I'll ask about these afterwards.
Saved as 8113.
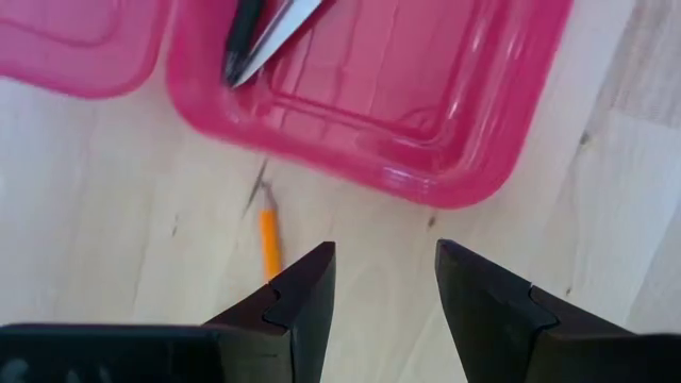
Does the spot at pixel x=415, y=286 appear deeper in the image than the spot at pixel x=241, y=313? yes
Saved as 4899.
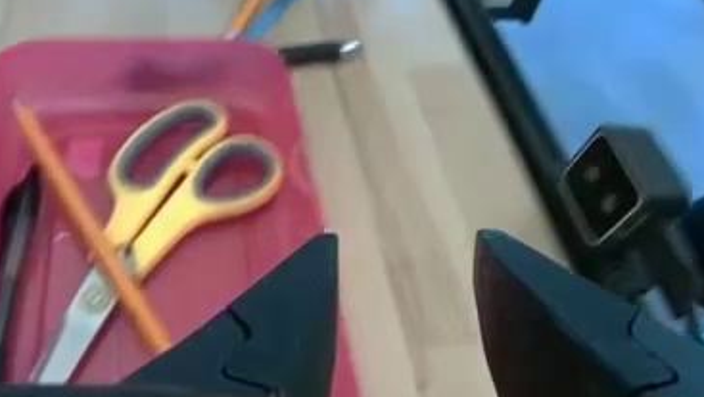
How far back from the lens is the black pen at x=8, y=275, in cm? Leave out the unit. 24.1
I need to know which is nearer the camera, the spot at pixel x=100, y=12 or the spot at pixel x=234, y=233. spot at pixel x=234, y=233
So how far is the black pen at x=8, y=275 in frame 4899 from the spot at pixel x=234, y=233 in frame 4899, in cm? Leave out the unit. 9.3
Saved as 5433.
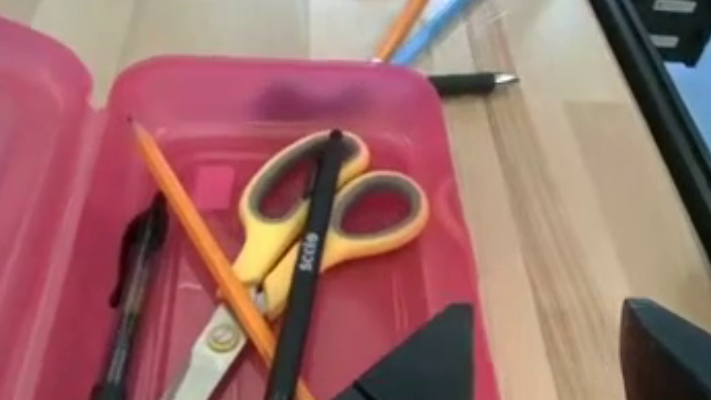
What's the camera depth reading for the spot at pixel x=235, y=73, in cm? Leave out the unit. 30.9
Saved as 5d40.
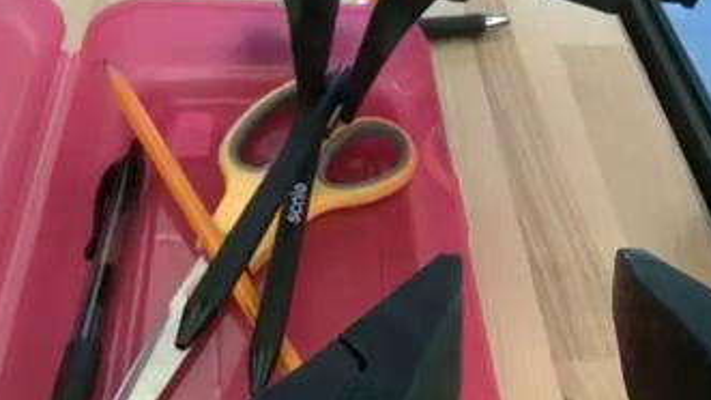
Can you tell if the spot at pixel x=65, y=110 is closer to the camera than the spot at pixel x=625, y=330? no
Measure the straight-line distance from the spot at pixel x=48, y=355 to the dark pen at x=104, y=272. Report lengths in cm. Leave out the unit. 3.1
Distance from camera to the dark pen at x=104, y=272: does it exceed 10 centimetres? yes
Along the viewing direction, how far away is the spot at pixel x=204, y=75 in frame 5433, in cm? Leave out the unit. 30.8
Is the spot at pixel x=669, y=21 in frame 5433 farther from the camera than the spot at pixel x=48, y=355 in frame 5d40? yes
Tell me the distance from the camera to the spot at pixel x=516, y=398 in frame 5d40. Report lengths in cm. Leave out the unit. 24.1
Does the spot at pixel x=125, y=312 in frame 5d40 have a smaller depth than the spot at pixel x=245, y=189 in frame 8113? no
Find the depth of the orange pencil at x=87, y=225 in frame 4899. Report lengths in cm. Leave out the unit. 25.2
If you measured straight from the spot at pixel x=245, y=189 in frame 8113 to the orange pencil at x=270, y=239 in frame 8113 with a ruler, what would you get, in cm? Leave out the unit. 2.8
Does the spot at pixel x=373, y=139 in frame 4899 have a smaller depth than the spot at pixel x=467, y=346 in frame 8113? no
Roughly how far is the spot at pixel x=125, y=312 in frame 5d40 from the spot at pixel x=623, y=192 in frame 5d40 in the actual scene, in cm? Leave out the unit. 20.8
